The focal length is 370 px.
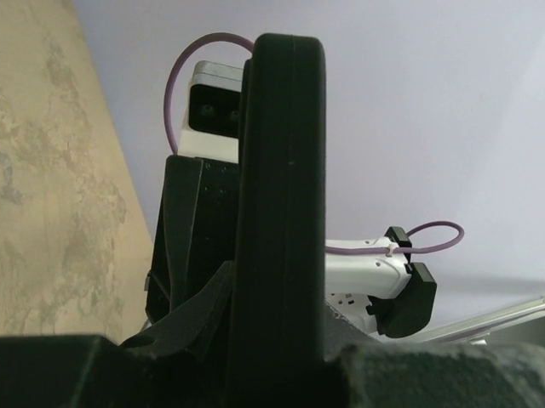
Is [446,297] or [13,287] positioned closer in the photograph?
[13,287]

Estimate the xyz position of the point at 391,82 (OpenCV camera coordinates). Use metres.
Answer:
(0.243, -0.250, 0.740)

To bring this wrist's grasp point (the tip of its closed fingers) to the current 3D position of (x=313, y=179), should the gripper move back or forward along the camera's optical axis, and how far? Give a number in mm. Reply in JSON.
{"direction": "back", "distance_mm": 86}

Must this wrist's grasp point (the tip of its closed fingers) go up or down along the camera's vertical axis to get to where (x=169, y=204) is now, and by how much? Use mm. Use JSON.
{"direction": "up", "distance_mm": 26}

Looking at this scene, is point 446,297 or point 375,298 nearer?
point 375,298

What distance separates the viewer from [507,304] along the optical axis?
32.76 inches

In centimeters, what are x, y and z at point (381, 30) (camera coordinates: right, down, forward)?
(21.7, -34.8, 72.3)

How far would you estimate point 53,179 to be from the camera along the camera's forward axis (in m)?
0.46

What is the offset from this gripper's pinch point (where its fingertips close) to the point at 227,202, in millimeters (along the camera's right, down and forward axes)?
(-26, -27, 85)

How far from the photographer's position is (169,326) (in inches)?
3.01

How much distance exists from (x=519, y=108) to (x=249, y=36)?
0.58 metres

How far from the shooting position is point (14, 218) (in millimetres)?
370

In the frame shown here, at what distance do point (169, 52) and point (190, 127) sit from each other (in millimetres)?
564

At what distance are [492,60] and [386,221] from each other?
397 mm

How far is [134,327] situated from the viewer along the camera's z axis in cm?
56.1

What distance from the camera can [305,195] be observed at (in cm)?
6.1

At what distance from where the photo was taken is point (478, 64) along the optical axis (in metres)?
0.74

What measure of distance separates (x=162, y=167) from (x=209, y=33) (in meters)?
0.28

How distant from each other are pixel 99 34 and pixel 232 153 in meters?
0.63

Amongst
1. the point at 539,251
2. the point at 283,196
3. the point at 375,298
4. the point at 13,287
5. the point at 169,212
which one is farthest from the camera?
the point at 539,251

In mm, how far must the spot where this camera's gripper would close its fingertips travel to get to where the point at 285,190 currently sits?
91

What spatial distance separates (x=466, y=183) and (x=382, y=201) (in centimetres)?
18.8

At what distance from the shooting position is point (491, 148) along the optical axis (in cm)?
76.6

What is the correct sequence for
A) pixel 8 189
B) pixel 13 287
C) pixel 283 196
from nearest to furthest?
pixel 283 196 → pixel 13 287 → pixel 8 189

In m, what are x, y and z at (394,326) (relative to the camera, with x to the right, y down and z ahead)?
(0.157, 0.158, 0.461)

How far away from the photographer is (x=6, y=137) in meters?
0.39

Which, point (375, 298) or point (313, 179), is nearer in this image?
point (313, 179)
